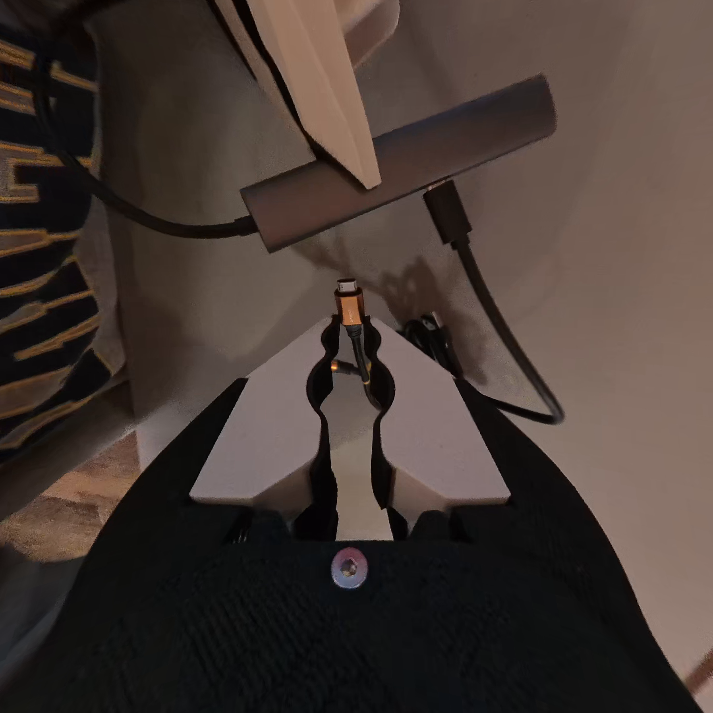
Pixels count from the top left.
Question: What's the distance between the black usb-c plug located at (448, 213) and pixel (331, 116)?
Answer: 53 mm

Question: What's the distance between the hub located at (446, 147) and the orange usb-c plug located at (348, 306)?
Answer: 70 mm

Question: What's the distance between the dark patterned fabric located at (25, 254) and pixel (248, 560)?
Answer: 199 mm

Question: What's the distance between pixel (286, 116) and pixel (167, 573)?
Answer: 141 mm

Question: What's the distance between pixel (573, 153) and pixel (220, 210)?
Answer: 225 mm

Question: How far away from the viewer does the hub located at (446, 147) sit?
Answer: 112 mm

